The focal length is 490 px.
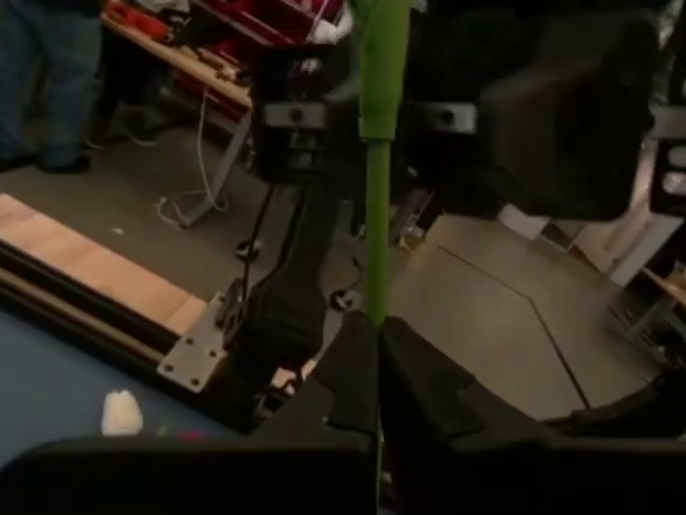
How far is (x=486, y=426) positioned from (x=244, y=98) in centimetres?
249.1

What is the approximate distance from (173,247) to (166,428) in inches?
77.72

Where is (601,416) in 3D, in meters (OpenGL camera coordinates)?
(0.247, -0.152, -0.465)

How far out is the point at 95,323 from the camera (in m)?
0.52

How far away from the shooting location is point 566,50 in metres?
0.14

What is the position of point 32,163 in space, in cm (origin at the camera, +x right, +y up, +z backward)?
(-149.8, 45.3, -231.5)

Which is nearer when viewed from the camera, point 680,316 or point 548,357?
point 548,357

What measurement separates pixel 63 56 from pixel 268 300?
203.3cm

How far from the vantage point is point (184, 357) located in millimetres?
527

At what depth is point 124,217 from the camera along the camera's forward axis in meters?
2.33

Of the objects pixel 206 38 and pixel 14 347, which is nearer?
pixel 14 347

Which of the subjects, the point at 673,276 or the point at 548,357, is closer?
the point at 548,357

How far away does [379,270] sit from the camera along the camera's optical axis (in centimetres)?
10.5

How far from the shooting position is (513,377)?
3065mm

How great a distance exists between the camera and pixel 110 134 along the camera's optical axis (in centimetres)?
304.5

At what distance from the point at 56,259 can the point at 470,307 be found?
11.133 ft

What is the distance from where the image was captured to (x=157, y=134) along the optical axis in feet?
11.19

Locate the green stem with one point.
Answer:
[375, 163]
